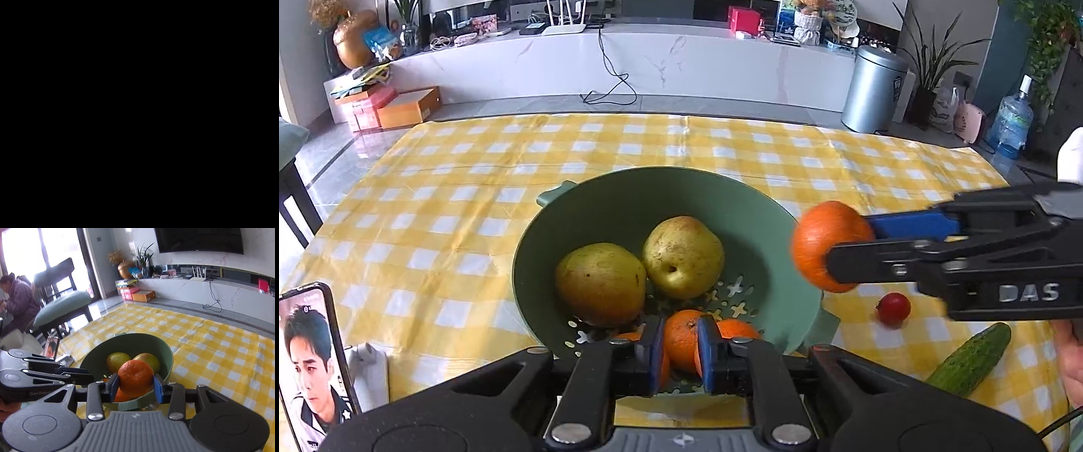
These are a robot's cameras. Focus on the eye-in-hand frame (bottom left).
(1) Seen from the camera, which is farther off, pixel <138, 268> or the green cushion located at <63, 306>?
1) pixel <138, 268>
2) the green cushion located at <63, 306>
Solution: 1
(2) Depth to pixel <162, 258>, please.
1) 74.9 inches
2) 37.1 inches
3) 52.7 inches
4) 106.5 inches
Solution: 1
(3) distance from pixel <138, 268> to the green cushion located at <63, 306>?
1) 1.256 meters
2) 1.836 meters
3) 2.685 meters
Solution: 2
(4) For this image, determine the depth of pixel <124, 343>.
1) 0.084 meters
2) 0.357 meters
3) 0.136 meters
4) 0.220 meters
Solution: 2
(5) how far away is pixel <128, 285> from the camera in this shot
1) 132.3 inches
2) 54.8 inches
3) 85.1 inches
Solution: 3
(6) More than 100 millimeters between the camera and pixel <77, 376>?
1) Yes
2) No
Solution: 1
